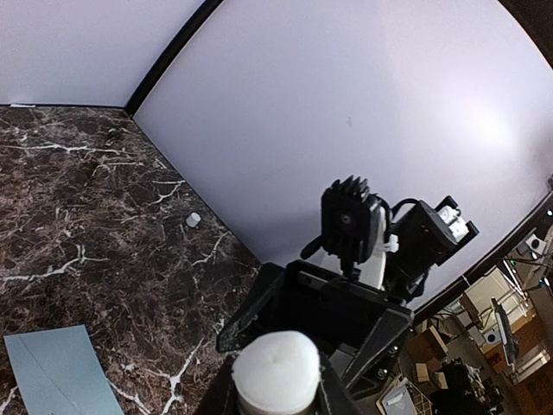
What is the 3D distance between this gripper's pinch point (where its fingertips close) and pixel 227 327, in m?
0.091

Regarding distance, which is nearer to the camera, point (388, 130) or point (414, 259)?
point (414, 259)

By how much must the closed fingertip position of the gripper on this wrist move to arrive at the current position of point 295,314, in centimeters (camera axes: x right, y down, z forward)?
(1.9, 3.2, 13.9)

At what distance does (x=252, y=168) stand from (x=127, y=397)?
60.1cm

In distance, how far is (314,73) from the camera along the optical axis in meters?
0.665

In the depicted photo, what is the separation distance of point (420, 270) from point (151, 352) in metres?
0.350

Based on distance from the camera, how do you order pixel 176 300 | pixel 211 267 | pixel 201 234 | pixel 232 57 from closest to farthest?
pixel 176 300 < pixel 211 267 < pixel 201 234 < pixel 232 57

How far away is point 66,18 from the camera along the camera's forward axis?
1.324 feet

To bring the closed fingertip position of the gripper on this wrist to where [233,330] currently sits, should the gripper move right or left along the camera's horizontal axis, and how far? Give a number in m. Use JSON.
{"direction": "left", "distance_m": 0.026}

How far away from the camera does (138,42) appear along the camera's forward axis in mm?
629

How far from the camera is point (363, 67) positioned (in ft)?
2.061

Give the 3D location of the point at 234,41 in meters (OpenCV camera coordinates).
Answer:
(-0.092, -0.445, 0.700)

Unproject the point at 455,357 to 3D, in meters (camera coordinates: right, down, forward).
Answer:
(2.454, 1.955, 3.033)

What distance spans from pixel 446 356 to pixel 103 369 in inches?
150.12

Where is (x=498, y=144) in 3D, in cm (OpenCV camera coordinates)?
(56.4, -15.7, 56.6)

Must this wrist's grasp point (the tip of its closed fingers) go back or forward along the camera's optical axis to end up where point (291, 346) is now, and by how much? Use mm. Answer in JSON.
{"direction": "back", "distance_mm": 30}

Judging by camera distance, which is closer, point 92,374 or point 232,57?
point 92,374

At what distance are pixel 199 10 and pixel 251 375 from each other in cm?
87.8

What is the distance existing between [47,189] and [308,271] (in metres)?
0.432

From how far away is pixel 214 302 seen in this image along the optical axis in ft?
1.704

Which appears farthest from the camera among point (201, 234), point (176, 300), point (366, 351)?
point (201, 234)

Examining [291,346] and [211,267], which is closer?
[291,346]

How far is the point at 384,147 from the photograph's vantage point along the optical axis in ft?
2.160

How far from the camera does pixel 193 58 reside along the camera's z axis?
0.742 m

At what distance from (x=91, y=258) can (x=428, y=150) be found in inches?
28.33

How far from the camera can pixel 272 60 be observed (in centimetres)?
68.6

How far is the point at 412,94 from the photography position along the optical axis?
609mm
